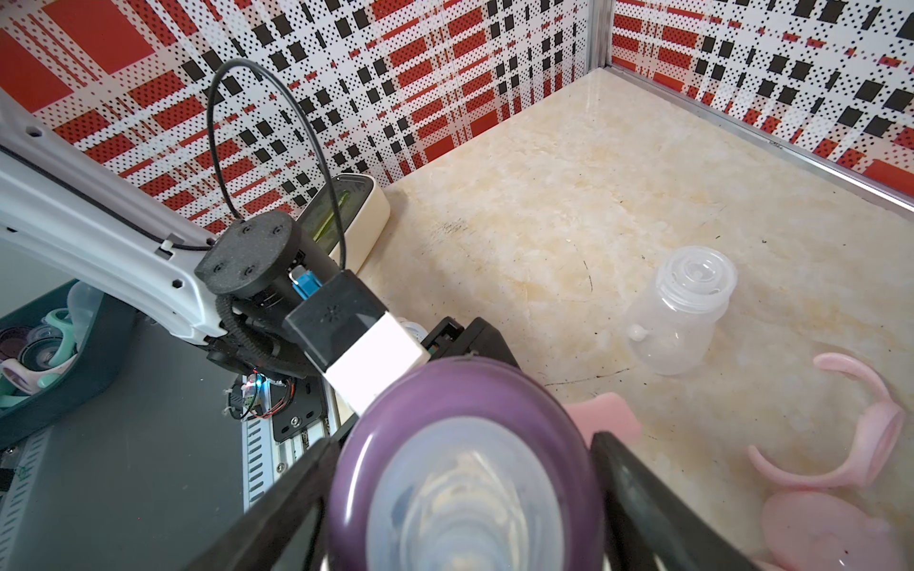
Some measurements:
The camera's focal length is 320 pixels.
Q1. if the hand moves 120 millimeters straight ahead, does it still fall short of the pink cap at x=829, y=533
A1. No

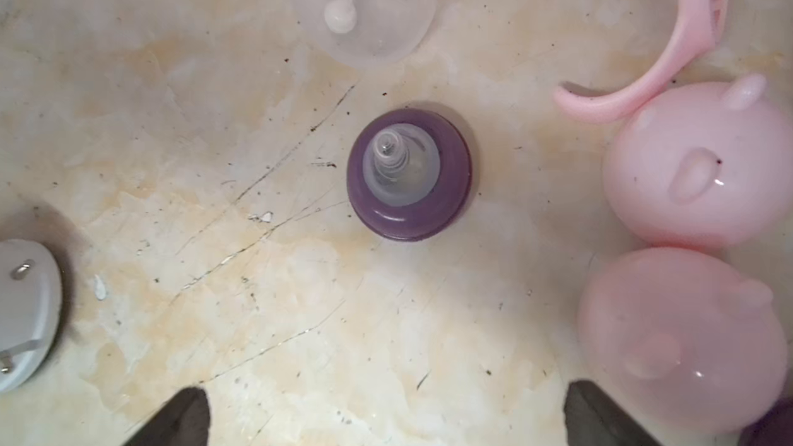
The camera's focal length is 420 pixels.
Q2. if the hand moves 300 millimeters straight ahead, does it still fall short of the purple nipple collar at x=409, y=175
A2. No

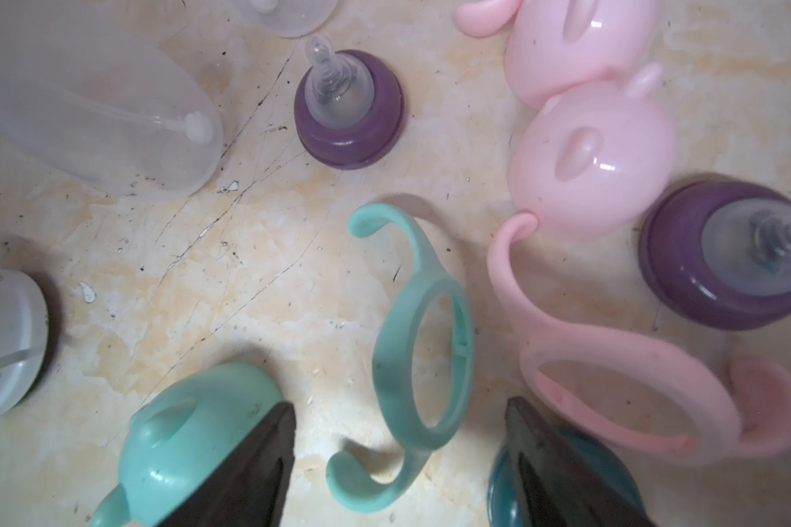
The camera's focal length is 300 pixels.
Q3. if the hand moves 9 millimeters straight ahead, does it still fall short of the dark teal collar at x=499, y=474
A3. Yes

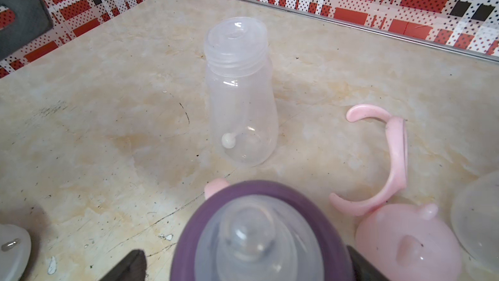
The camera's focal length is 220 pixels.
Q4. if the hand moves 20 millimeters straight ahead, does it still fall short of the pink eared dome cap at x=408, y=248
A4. Yes

